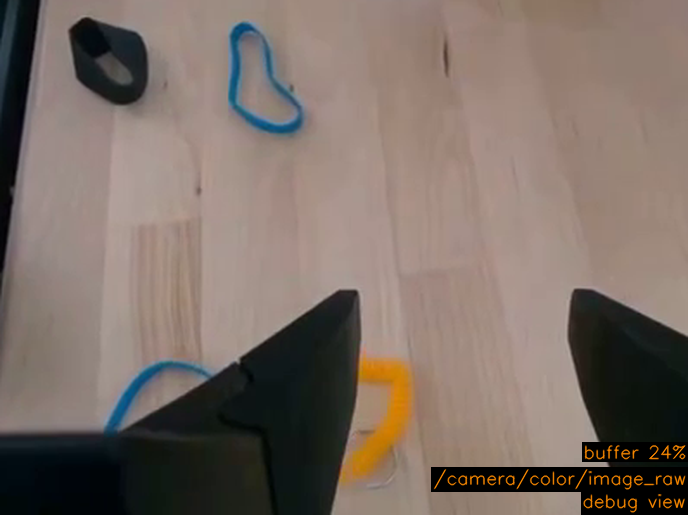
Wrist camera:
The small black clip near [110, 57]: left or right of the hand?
For alignment with the small black clip near [110, 57], the direction of travel is left.
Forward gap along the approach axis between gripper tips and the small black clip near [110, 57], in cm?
The approach-axis offset between the TCP and the small black clip near [110, 57] is 21.1 cm.
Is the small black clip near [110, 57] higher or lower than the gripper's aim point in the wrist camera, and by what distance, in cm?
Seen from the wrist camera, the small black clip near [110, 57] sits off the gripper axis vertically, at 3.2 cm up.
